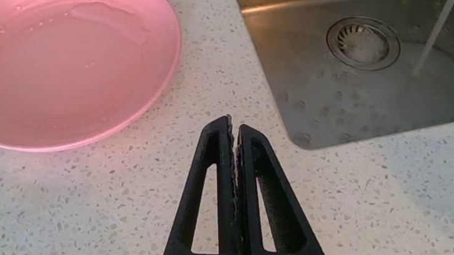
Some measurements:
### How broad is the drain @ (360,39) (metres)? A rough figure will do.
0.12 meters

